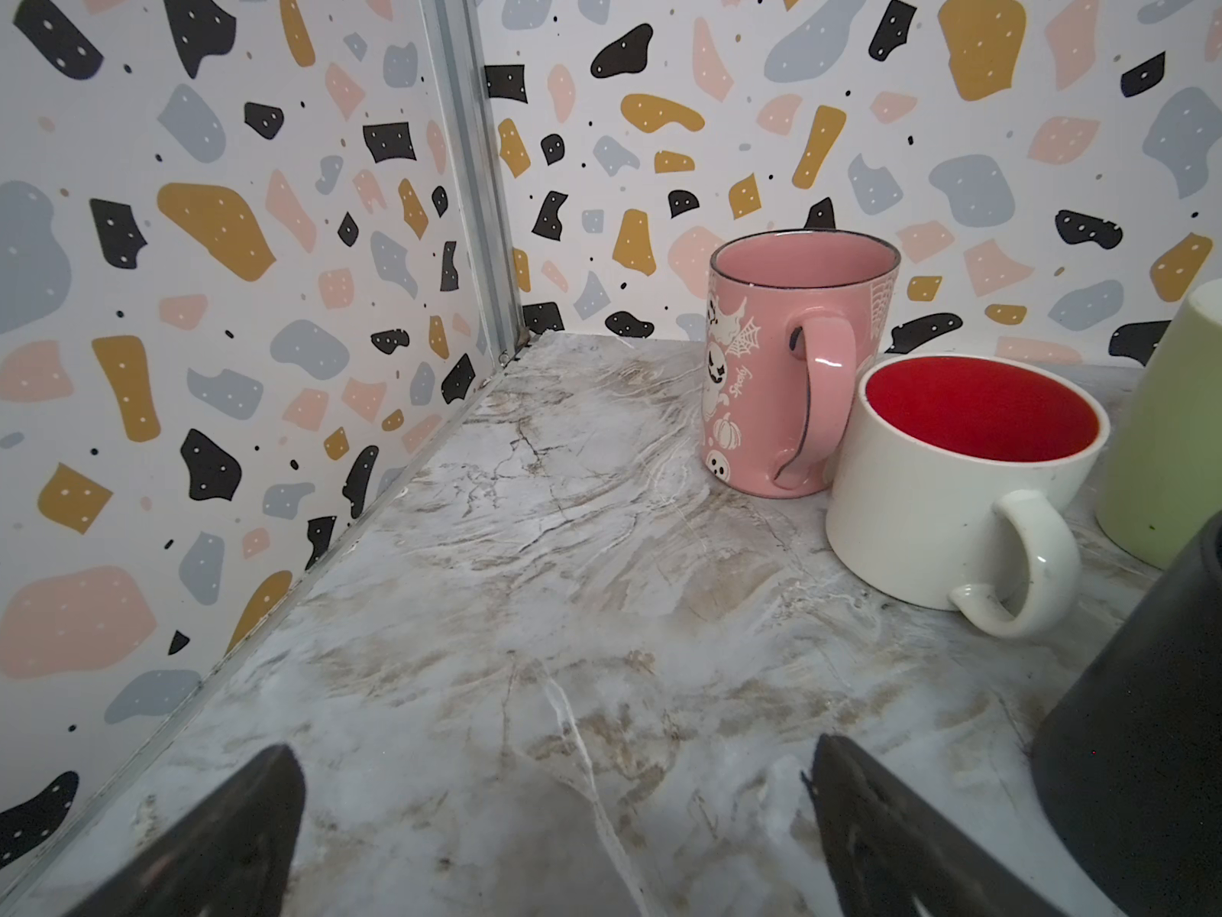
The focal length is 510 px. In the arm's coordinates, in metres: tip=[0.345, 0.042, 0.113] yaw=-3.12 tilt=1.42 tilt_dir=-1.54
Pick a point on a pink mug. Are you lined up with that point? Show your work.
Pink mug: pixel (791, 358)
Spot straight below the gripper: below the image
Offset right in the image ≈ 0.107 m
Offset up in the image ≈ 0.173 m
Image right, in the arm's axes = (cos(yaw), sin(yaw)) = (cos(-3.12), sin(-3.12)) = (-1.000, -0.022)
Image up, in the arm's axes = (-sin(yaw), cos(yaw)) = (0.022, -1.000)
Move = offset right * image right + offset up * image up = 0.107 * (-1.000, -0.022) + 0.173 * (0.022, -1.000) = (-0.103, -0.175) m
Goal = tip + move = (0.345, 0.042) + (-0.103, -0.175) = (0.242, -0.133) m
Distance to move = sqrt((-0.103)^2 + (-0.175)^2) = 0.203 m
Lined up (within 0.02 m)? 0.203 >= 0.02, so no
